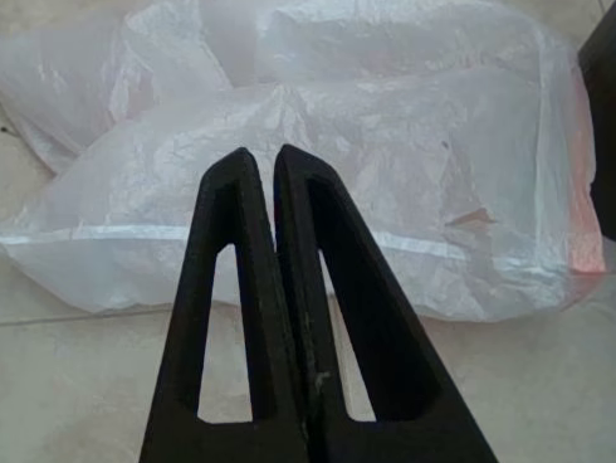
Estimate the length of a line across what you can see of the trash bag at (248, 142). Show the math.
Actual span: about 45.4 cm
Edge pixels: (25, 137), (591, 150)
Apparent span = sqrt((591 - 25)^2 + (150 - 137)^2) = 566 px
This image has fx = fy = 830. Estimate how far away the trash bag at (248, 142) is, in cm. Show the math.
Distance = focal length * actual span / apparent span = 830 * 45.4 / 566 = 66.6 cm
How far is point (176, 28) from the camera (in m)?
0.700
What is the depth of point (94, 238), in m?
0.601
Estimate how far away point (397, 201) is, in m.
0.604
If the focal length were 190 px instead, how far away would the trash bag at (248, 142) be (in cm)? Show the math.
Distance = focal length * actual span / apparent span = 190 * 45.4 / 566 = 15.2 cm
